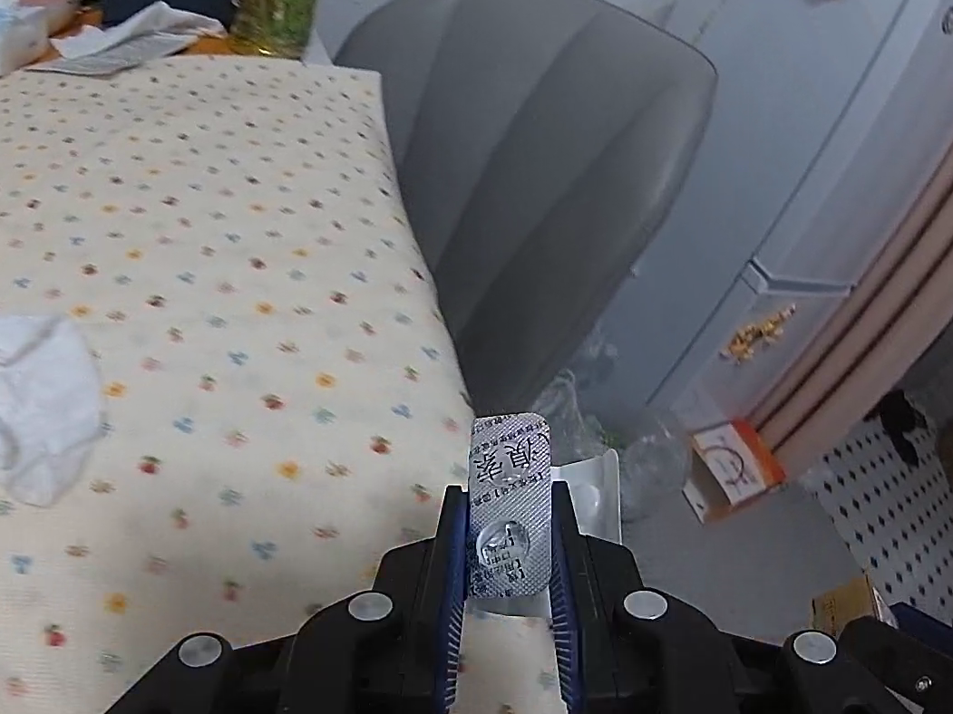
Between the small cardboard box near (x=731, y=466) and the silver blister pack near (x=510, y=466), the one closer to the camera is the silver blister pack.
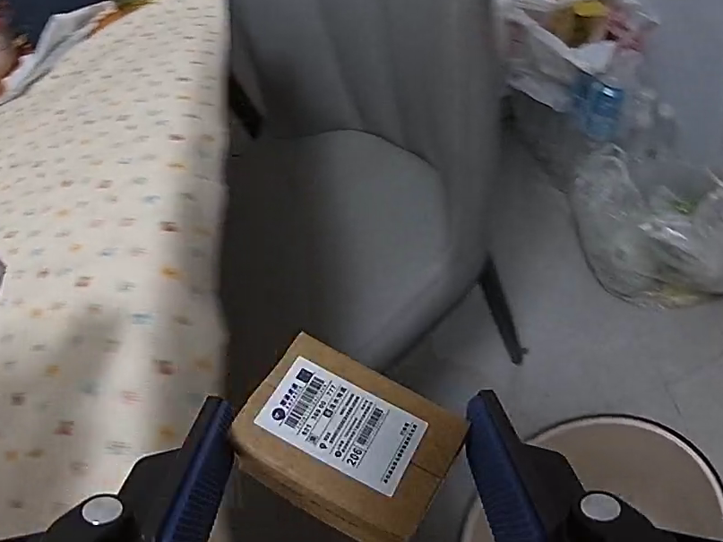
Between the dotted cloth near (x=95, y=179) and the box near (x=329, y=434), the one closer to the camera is the box.
